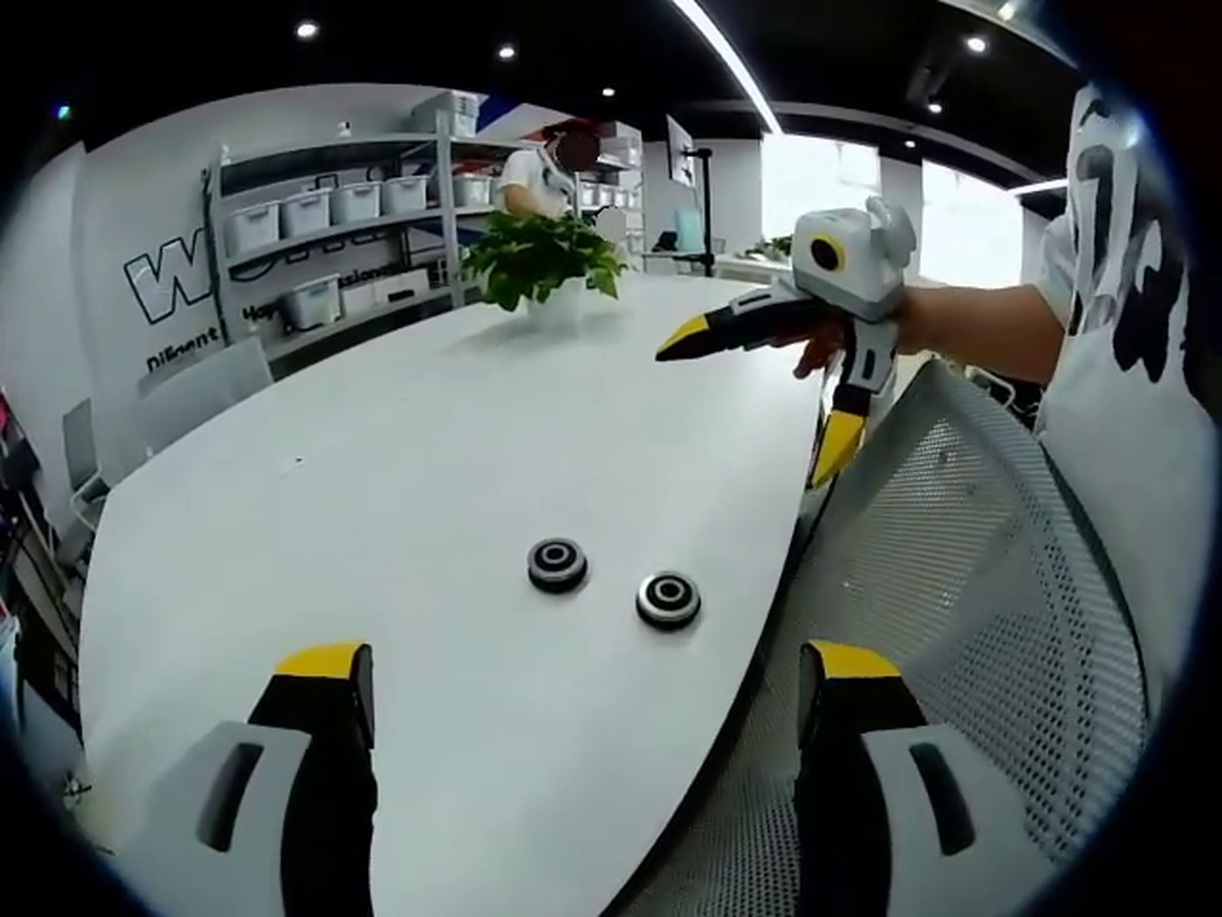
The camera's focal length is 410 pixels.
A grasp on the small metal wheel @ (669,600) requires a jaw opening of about 0.04 m.
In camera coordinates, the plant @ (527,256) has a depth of 0.79 m.
